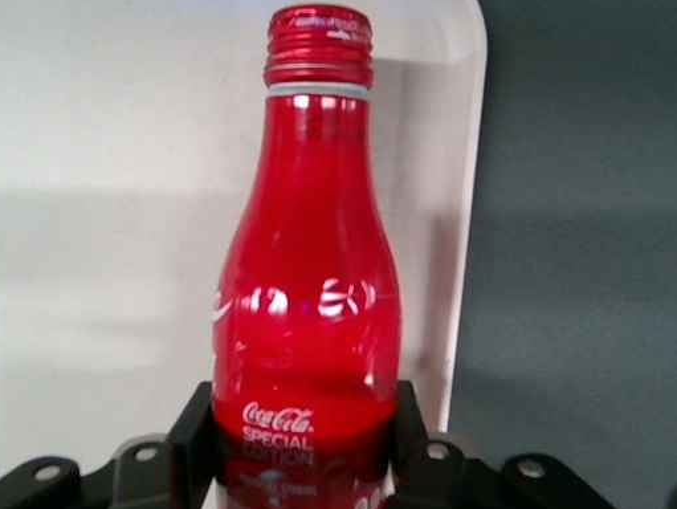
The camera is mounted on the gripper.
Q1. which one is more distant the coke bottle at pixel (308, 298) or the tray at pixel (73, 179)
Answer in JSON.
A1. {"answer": "tray"}

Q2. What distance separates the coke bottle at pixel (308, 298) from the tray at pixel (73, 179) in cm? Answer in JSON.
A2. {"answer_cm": 10.7}

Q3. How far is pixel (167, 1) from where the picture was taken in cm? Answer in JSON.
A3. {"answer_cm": 16.0}

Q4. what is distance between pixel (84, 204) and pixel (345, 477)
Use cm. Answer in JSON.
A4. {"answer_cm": 12.3}

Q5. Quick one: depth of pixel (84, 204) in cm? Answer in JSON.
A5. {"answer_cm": 17.1}

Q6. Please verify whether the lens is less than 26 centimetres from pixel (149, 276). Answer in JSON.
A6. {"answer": true}

